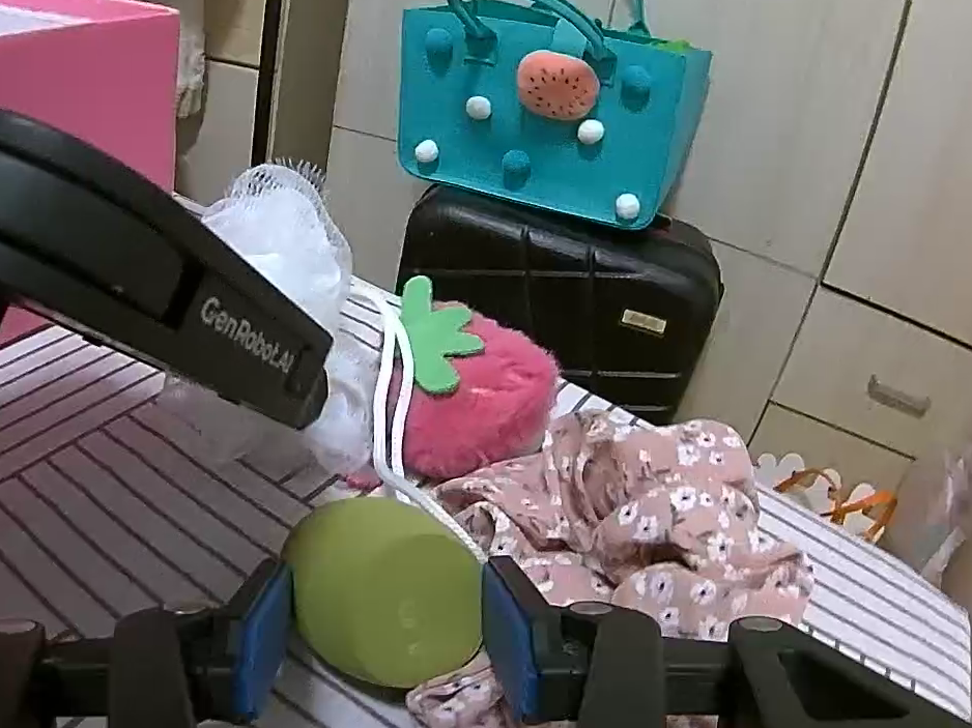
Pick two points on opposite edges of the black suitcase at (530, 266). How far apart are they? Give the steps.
Actual span ~ 34.2 cm
Opposite edges: (410, 218), (706, 338)
Span in the image = sqrt((706 - 410)**2 + (338 - 218)**2) = 319 px
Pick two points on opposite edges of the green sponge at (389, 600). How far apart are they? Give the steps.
Actual span ~ 3.8 cm
Opposite edges: (368, 497), (407, 688)
Span in the image = sqrt((407 - 368)**2 + (688 - 497)**2) = 195 px
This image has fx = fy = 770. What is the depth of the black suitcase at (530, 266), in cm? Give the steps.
Depth = focal length * actual span / span in the image = 770 * 34.2 / 319 = 82.6 cm
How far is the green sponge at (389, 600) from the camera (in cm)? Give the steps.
Depth = focal length * actual span / span in the image = 770 * 3.8 / 195 = 15.0 cm
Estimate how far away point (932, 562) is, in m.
0.794
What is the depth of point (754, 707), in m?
0.070
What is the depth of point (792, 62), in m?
0.755
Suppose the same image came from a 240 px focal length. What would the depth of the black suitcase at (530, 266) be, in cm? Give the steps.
Depth = focal length * actual span / span in the image = 240 * 34.2 / 319 = 25.7 cm
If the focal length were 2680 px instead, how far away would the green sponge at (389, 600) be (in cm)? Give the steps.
Depth = focal length * actual span / span in the image = 2680 * 3.8 / 195 = 52.2 cm
